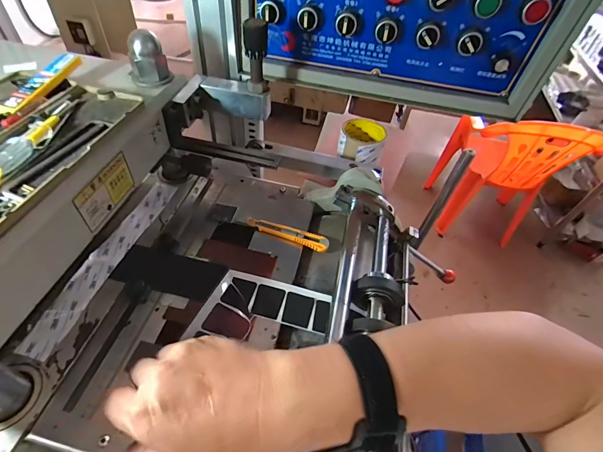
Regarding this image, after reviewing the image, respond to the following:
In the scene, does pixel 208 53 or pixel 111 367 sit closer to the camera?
pixel 111 367

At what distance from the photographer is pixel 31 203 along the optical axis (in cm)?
27.7

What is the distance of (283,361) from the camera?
0.705 ft

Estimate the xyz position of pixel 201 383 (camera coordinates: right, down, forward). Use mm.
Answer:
(-64, 100, 201)

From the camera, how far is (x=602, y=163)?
5.376 feet

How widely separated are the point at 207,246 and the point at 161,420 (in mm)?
307

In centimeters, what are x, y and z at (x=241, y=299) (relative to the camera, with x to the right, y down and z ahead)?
(-7.6, 9.2, 40.2)

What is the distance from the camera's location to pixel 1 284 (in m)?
0.289

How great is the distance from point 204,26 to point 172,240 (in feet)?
1.059

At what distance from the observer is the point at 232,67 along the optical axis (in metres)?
0.520

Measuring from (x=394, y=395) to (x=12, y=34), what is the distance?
2.787ft

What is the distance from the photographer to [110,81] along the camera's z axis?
442 mm

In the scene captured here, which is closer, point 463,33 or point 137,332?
point 137,332

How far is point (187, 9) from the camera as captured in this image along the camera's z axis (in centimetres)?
47.8

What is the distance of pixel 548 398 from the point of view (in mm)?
222

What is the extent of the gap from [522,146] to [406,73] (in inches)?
48.56

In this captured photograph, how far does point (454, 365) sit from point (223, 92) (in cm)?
44.6

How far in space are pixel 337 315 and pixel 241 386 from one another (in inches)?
7.74

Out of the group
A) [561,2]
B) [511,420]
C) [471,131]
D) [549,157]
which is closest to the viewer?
[511,420]

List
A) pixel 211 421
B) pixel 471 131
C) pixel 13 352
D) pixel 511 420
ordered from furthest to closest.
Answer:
pixel 471 131 > pixel 13 352 > pixel 511 420 > pixel 211 421

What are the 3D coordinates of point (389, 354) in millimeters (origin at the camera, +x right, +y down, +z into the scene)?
(59, 86, 219)

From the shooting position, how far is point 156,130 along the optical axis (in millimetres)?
426

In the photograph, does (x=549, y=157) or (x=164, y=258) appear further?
(x=549, y=157)
